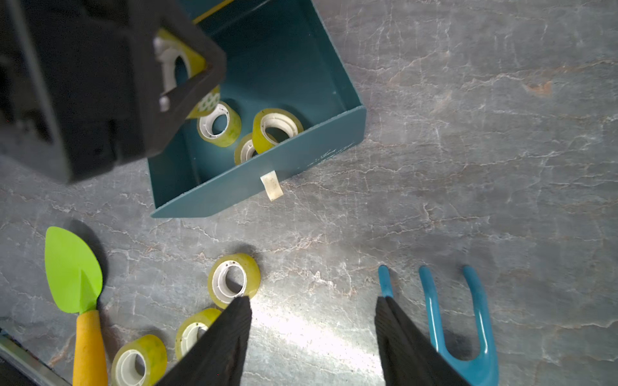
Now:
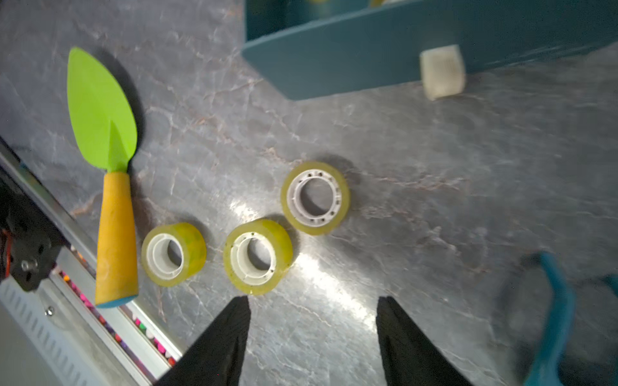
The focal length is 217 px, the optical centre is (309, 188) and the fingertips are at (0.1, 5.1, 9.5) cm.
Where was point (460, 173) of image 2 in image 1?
[319, 231]
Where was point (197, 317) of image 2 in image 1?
out of view
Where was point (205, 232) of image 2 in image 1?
[163, 337]
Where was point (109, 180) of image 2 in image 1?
[81, 320]
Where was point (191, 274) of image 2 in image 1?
[154, 380]
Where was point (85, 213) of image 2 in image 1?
[62, 358]
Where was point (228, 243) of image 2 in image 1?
[177, 338]
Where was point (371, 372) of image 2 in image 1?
out of view
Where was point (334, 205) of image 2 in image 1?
[245, 281]
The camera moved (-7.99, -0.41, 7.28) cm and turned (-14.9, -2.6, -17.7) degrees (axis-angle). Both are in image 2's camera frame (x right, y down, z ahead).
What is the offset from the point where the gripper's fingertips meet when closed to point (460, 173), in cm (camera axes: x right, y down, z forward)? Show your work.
Same point in image 1: (319, 231)
Lens distortion: small
Without the rotation = (319, 231) rotated by (14.9, 2.6, 17.7) degrees = (324, 177)
Parallax in x = 324 - 460 = -136 px
Pixels from centre = 324 - 309 = 15 px
Depth = (focal length * move right - pixels from centre * move ahead) / parallax = (217 * (-7.99) - 15 * 7.28) / (-136) = (-1733.83 - 109.2) / (-136) = -1843.03 / (-136) = 13.6 cm
Right of the camera = (x - centre x) * depth / focal length = (460 - 309) * 13.6 / 217 = 9.5 cm
Down from the camera = (y - centre y) * depth / focal length = (173 - 188) * 13.6 / 217 = -0.9 cm
Offset = (right, down, depth) - fingertips = (9.5, -0.9, 13.6) - (0.1, 5.1, 9.5) = (9.4, -6.0, 4.1) cm
Between the fingers? no
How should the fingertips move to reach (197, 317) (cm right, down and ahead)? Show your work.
Same point in image 1: out of view, so can't triangulate
Depth by eye ≈ 18.5 cm
Right of the camera ≈ -9.6 cm
Down from the camera ≈ 10.3 cm
Offset = (right, down, depth) - fingertips = (-9.6, 10.3, 18.5) - (0.1, 5.1, 9.5) = (-9.7, 5.2, 9.0) cm
Between the fingers? no
